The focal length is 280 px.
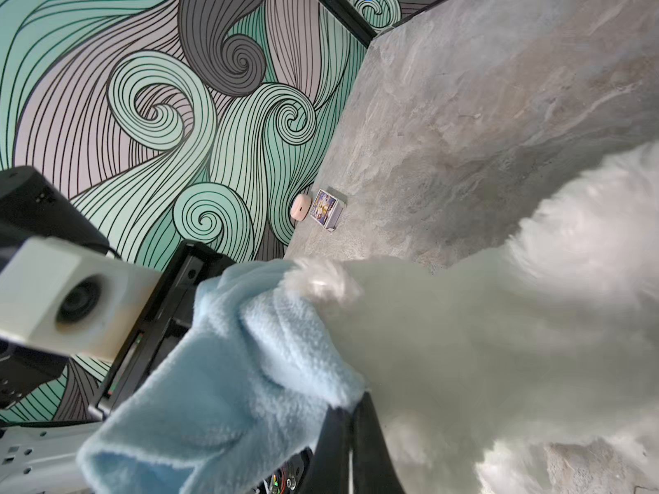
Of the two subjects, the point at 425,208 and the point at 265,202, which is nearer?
the point at 425,208

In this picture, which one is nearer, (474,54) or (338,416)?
(338,416)

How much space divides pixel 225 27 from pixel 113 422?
0.690 meters

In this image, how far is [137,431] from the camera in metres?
0.082

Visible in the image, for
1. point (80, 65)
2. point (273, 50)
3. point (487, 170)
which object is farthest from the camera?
point (273, 50)

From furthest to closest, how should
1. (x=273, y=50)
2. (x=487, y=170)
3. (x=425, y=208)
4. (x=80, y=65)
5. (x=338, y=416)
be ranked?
(x=273, y=50) > (x=80, y=65) > (x=425, y=208) > (x=487, y=170) > (x=338, y=416)

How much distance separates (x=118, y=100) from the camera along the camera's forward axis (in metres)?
0.536

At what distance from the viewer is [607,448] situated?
17.5 cm

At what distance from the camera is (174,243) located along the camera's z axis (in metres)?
0.640

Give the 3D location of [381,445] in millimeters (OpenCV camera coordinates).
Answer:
(13, 45, 67)

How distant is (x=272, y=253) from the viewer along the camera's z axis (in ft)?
2.437

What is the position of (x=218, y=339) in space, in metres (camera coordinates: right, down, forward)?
(-0.037, 0.029, 0.097)

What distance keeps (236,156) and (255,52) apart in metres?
0.212

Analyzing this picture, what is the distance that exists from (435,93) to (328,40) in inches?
15.18

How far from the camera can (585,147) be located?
0.767 feet

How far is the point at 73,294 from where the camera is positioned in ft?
0.366

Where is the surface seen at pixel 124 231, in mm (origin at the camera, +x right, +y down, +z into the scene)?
(-409, -30, 594)

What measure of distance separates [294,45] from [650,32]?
608 millimetres

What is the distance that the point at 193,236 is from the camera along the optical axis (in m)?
0.653

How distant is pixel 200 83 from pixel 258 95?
0.115m

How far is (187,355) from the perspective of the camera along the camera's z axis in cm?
9.2

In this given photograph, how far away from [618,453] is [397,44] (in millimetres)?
647

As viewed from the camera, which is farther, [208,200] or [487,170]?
[208,200]
